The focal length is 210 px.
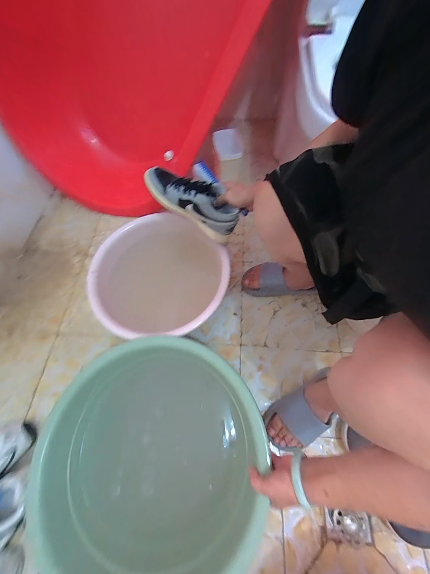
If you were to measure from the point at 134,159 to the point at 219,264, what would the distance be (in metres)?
0.553

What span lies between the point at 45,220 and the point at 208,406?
0.892 m

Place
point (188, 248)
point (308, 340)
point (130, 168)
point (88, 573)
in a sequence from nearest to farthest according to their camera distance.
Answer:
point (88, 573) → point (308, 340) → point (188, 248) → point (130, 168)

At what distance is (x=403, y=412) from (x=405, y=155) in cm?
31.6

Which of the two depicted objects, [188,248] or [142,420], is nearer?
[142,420]

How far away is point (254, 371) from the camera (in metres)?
0.607

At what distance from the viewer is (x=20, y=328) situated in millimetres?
667

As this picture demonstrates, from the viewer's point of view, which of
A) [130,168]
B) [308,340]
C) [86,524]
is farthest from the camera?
[130,168]

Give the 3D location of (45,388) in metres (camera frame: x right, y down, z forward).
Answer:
(-0.473, 0.283, 0.592)

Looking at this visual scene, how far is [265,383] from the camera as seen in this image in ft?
1.940

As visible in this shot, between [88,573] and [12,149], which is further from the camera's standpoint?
[12,149]

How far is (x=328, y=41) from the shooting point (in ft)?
1.796

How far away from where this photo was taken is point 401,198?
1.028 feet

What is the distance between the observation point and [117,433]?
501mm

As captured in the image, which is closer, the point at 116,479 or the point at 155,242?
the point at 116,479

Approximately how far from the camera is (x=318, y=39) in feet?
1.784

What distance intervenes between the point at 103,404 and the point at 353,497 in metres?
0.510

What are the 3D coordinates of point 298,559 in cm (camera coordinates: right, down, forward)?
(17.9, 58.3, 45.3)

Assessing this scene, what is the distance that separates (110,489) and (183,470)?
6.01 inches

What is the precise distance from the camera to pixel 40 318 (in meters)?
0.680

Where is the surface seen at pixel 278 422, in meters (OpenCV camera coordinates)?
(0.160, 0.342, 0.535)

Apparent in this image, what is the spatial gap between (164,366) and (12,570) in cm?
49.2

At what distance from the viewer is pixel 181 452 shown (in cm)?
50.0
